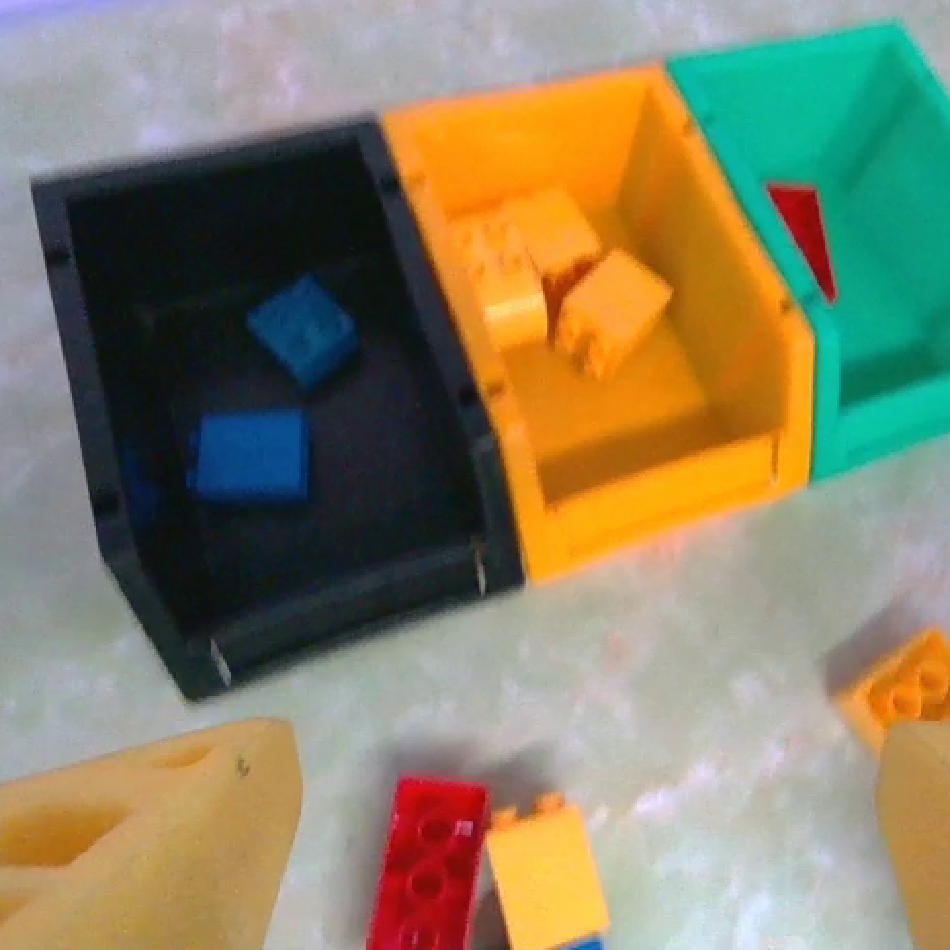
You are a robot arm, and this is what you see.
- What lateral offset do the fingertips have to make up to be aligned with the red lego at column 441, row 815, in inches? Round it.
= left: 2
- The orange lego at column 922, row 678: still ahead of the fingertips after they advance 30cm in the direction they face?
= No
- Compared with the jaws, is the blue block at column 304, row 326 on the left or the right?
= left
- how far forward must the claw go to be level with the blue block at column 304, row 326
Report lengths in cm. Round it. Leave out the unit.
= 24
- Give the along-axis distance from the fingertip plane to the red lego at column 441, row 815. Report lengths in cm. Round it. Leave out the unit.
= 11
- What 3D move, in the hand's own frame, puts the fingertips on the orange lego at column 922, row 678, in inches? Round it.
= right: 5, down: 6, forward: 7
